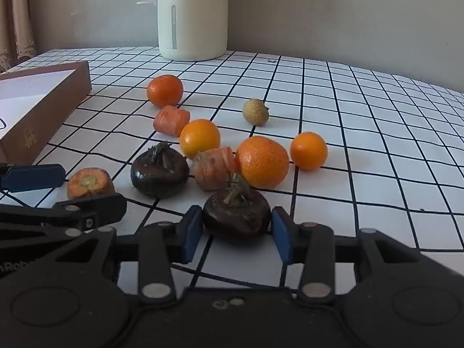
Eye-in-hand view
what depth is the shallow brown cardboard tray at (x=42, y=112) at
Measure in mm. Looks like 232 mm.
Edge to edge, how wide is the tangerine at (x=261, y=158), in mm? Looks like 37 mm.
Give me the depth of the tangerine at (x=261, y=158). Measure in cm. Approximately 18.6 cm.
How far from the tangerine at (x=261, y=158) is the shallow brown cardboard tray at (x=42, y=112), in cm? Somewhere around 23.2 cm.
